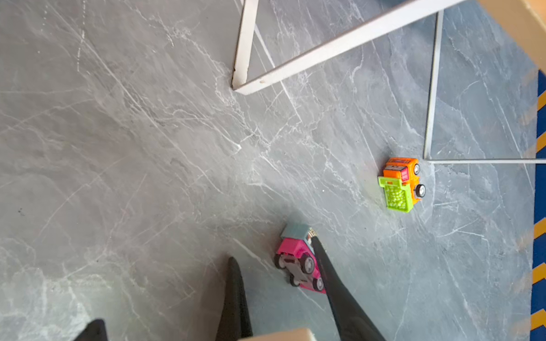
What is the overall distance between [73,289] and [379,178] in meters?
0.298

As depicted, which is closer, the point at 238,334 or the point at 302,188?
the point at 238,334

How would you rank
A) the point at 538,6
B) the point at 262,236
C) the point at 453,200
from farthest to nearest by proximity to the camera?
the point at 453,200 > the point at 262,236 > the point at 538,6

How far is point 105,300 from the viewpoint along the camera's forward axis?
0.178 meters

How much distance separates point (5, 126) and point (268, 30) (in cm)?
19.8

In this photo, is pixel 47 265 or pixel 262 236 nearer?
pixel 47 265

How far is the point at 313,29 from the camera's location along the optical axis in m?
0.290

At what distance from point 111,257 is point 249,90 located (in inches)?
5.54

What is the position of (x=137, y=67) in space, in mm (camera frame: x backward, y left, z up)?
(-188, 89, 63)

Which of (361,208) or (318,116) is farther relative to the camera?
(361,208)

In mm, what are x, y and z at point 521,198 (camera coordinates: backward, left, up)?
(-625, -435, -45)

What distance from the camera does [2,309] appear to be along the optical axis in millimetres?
145

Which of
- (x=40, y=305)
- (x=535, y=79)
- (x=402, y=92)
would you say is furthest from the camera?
(x=535, y=79)

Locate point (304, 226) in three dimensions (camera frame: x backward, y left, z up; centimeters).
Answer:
(-26.6, -2.4, -4.3)

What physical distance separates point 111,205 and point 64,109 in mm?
59

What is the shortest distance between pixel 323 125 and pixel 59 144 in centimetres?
21.9

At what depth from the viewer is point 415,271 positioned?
15.87 inches

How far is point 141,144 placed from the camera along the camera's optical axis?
19.1cm

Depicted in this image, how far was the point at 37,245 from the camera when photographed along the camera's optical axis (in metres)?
0.155

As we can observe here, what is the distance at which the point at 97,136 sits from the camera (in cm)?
17.4

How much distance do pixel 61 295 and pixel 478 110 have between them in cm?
57.1

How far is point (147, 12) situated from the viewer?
0.192 m

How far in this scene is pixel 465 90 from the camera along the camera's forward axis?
48.5 cm
